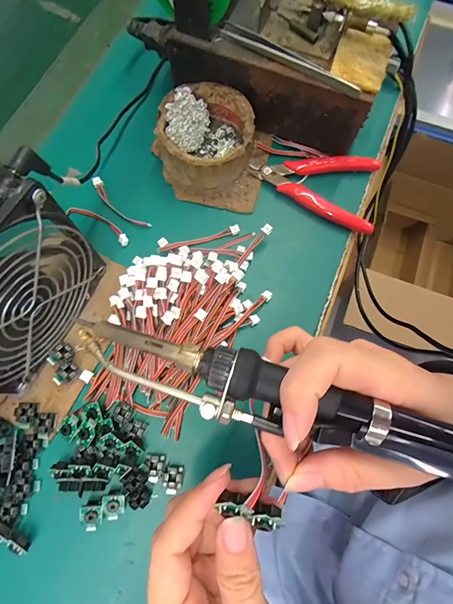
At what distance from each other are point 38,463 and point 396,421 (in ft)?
0.798

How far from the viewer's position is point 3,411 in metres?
0.253

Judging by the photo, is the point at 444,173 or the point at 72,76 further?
the point at 444,173

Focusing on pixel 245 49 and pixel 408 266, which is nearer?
pixel 245 49

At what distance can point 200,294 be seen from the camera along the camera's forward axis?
10.33 inches

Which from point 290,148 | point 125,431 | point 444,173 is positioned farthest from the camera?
point 444,173

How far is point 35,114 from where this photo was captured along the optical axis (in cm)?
33.5

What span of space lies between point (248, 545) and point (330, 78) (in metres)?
0.311

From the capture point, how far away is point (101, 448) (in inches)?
9.60

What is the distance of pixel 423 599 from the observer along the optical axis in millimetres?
187

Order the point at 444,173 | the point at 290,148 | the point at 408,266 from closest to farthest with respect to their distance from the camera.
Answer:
the point at 290,148, the point at 444,173, the point at 408,266

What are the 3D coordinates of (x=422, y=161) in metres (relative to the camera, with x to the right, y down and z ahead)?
(0.514, -0.368, 0.877)

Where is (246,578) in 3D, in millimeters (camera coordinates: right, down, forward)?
(9, 117, 142)

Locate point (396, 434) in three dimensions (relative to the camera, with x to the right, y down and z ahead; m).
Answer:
(0.070, 0.054, 0.137)

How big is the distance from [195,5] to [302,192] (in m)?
0.165

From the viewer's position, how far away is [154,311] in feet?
0.822

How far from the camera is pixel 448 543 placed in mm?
196

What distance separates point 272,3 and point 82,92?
19.9cm

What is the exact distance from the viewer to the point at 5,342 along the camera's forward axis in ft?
0.673

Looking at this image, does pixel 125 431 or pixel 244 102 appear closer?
pixel 125 431

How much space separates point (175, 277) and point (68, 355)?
0.103 meters

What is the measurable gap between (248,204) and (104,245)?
0.444 feet

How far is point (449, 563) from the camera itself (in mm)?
190
